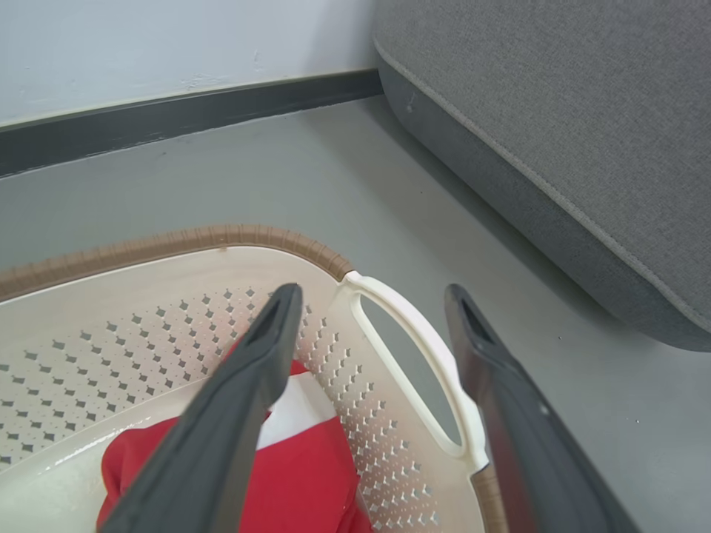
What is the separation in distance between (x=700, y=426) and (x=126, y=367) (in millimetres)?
573

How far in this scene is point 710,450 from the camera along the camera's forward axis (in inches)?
13.95

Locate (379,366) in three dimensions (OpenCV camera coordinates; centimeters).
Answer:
(1.4, 5.6, 19.9)

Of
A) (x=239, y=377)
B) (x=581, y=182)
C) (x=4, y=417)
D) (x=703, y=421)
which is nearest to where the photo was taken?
(x=239, y=377)

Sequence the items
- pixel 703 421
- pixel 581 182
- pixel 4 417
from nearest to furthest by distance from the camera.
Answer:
1. pixel 4 417
2. pixel 581 182
3. pixel 703 421

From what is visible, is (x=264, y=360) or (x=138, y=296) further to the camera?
(x=138, y=296)

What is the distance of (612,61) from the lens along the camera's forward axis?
0.913 ft

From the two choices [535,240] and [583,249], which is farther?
[535,240]

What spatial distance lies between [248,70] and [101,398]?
1.271ft

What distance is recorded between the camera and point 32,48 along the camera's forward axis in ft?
0.98

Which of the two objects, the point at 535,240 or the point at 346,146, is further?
the point at 346,146

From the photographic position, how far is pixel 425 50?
39.8cm

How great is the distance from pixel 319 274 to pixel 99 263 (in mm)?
105

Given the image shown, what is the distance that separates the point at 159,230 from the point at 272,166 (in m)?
0.15

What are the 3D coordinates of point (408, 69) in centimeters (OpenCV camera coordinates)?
(6.3, -23.1, 42.4)

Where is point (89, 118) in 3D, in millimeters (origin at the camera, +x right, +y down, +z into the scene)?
(-265, -148, 362)

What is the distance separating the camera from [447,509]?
170mm

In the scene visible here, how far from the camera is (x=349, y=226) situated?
0.42 meters

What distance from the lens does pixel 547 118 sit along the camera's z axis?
1.085ft

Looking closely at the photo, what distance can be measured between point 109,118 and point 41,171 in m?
0.08

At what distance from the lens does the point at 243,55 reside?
42.3 centimetres

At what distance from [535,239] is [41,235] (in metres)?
0.50

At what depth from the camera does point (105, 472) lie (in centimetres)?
18.1
